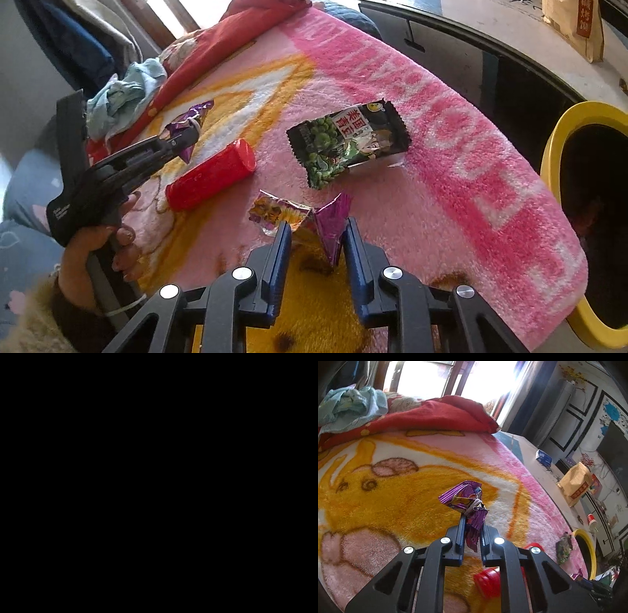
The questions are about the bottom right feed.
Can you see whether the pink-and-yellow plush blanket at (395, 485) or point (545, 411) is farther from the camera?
point (545, 411)
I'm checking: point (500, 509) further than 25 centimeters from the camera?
no
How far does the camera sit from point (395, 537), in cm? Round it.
roughly 10 centimeters
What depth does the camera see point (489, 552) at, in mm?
roughly 74 millimeters
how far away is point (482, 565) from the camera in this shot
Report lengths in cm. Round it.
roughly 11 centimeters
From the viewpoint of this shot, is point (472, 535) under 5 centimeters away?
no
